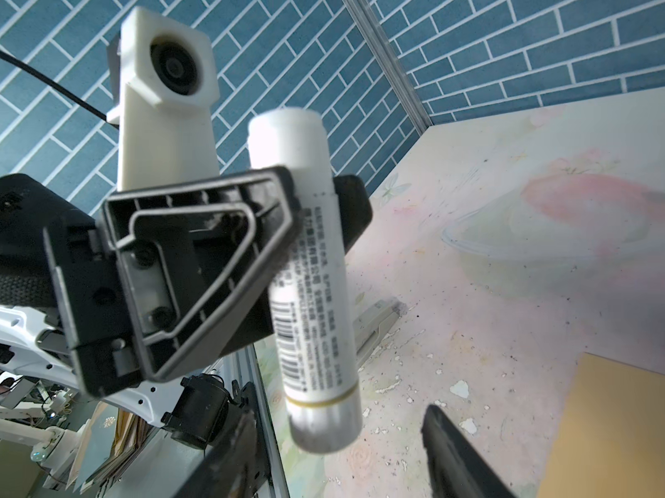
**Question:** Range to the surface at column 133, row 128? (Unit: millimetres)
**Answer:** 127 millimetres

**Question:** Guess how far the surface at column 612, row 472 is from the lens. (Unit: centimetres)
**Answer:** 19.8 centimetres

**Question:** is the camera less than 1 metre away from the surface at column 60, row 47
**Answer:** Yes

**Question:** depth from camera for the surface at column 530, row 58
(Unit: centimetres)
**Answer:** 49.9 centimetres

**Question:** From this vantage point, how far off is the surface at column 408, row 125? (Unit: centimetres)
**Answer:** 81.8 centimetres

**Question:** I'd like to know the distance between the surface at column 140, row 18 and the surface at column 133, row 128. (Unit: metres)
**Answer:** 0.041 metres

